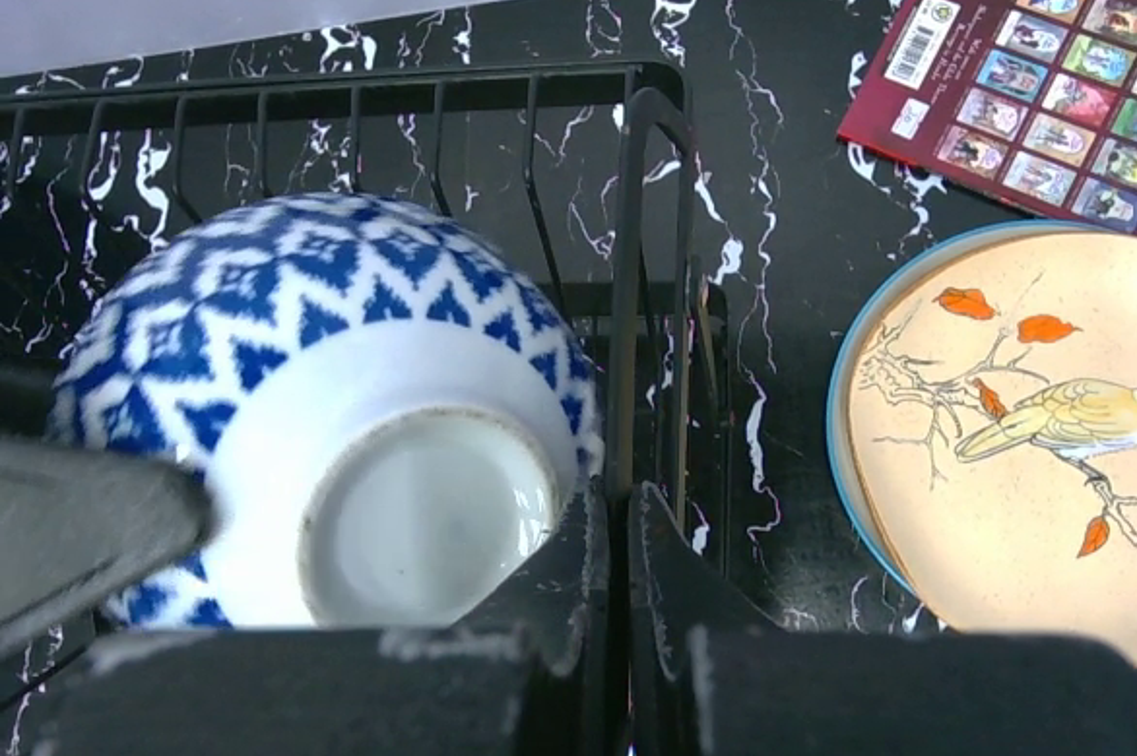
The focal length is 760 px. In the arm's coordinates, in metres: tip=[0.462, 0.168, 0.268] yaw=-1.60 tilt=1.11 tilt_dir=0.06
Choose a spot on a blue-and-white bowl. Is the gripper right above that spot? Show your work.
Blue-and-white bowl: pixel (377, 394)
Where the gripper would land: (712, 545)
Offset right in the image ≈ -0.037 m
Offset up in the image ≈ 0.016 m
Image right, in the arm's axes = (cos(yaw), sin(yaw)) = (cos(-1.60), sin(-1.60)) = (-0.029, -1.000)
Image up, in the arm's axes = (-sin(yaw), cos(yaw)) = (1.000, -0.029)
Move = offset right × image right + offset up × image up = -0.037 × (-0.029, -1.000) + 0.016 × (1.000, -0.029) = (0.017, 0.037) m
Target = tip + move = (0.462, 0.168) + (0.017, 0.037) = (0.479, 0.205) m
Distance to move = √(0.017² + 0.037²) = 0.041 m
Lined up (within 0.02 m)? 0.041 ≥ 0.02, so no
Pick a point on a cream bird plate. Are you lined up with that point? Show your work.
Cream bird plate: pixel (1037, 390)
Where the gripper would land: (712, 545)
Offset right in the image ≈ 0.160 m
Offset up in the image ≈ 0.070 m
Image right, in the arm's axes = (cos(yaw), sin(yaw)) = (cos(-1.60), sin(-1.60)) = (-0.029, -1.000)
Image up, in the arm's axes = (-sin(yaw), cos(yaw)) = (1.000, -0.029)
Move = offset right × image right + offset up × image up = 0.160 × (-0.029, -1.000) + 0.070 × (1.000, -0.029) = (0.065, -0.162) m
Target = tip + move = (0.462, 0.168) + (0.065, -0.162) = (0.527, 0.006) m
Distance to move = √(0.065² + (-0.162)²) = 0.175 m
Lined up (within 0.02 m)? 0.175 ≥ 0.02, so no
